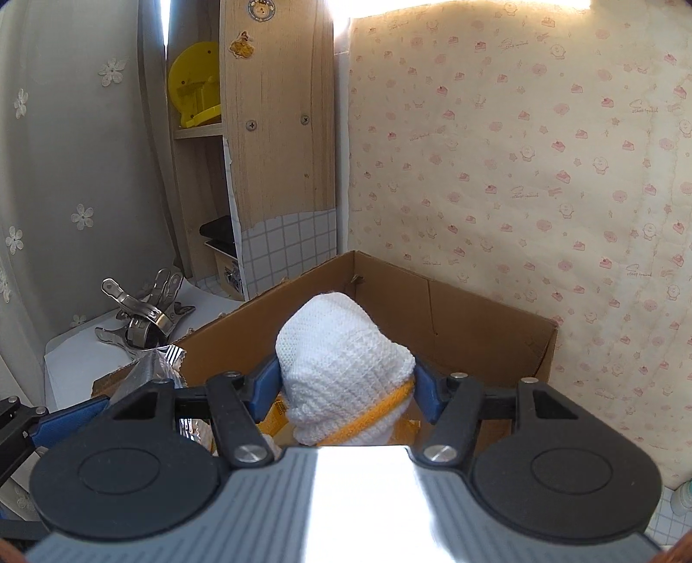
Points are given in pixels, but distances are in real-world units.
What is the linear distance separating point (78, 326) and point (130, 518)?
0.542 m

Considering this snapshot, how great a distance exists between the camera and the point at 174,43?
12.42 inches

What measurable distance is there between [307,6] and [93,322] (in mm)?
532

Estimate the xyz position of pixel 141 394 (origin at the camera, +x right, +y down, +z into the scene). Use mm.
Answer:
(-55, 30, 71)

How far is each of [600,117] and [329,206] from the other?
300 millimetres

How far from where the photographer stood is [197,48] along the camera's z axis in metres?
0.315

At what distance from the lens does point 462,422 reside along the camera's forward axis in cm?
6.7

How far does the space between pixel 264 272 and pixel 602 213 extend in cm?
32.4

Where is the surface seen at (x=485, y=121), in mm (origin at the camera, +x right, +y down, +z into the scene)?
(111, -129, 220)

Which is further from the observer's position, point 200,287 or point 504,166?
point 200,287

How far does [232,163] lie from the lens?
0.270 meters

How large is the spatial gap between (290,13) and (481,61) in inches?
7.57

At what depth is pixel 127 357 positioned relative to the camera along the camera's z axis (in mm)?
343

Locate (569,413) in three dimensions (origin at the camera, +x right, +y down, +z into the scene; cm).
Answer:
(5.7, 3.4, 6.3)

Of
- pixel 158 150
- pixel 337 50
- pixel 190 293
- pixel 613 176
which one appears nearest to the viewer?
pixel 613 176

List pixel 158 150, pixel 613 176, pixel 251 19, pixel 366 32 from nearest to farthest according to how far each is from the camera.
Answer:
pixel 613 176 → pixel 251 19 → pixel 366 32 → pixel 158 150

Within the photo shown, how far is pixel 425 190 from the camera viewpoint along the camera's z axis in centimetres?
28.6

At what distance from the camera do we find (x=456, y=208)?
0.886 ft

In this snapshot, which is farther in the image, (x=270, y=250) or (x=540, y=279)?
(x=270, y=250)

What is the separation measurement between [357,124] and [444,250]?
0.523 ft

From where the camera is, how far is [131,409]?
6.3 cm

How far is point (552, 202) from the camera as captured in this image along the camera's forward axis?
0.205 m

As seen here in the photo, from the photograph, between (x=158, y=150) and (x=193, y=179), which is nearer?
(x=158, y=150)
